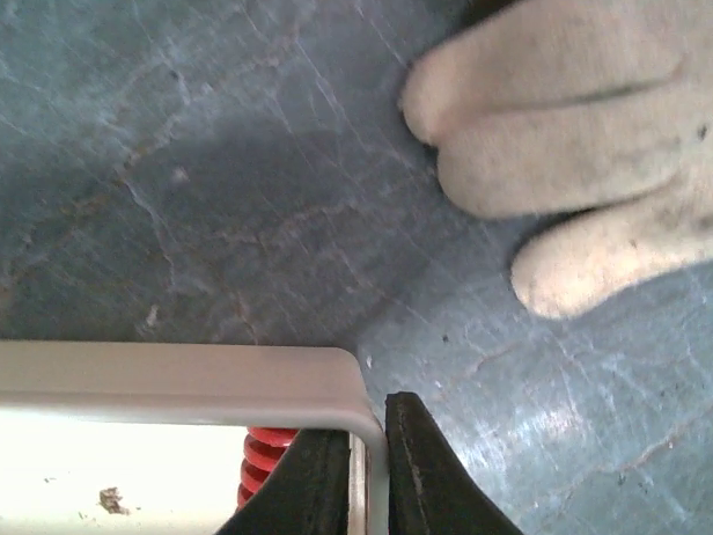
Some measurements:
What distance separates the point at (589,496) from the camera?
0.152 metres
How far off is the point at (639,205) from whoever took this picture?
0.127 metres
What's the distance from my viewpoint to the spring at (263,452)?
0.121 metres
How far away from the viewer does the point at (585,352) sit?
0.147 metres
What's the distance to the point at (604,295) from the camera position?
0.141 metres
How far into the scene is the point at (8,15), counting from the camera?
0.144 metres
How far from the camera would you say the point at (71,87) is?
0.145 metres
